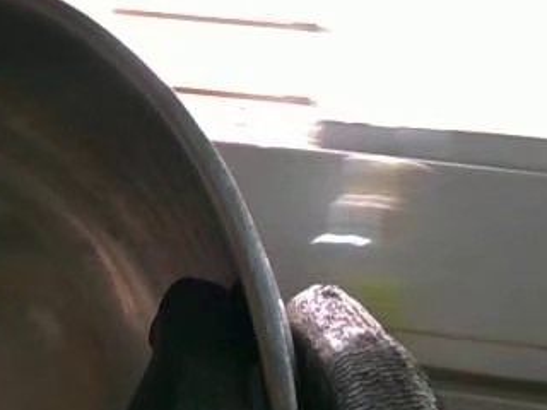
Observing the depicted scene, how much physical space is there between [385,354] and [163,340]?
24 mm

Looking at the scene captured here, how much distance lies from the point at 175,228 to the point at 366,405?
4.7 centimetres

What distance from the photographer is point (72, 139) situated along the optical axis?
111mm

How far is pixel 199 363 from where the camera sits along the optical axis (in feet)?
0.232

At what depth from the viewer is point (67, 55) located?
9.4 cm

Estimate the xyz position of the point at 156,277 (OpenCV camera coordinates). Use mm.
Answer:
(-19, 12, 113)

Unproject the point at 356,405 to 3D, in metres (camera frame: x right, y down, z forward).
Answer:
(0.008, 0.019, 0.067)

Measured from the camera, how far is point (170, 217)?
0.105 metres

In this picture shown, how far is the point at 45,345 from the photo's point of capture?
122mm

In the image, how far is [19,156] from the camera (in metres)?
0.121

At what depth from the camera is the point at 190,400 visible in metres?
0.066

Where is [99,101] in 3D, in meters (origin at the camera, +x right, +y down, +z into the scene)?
(-0.025, -0.015, 0.100)

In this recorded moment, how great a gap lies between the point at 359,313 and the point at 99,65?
4.5 centimetres

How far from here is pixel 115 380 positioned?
4.61 inches

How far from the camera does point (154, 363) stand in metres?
0.073

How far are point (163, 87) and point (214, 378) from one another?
35mm
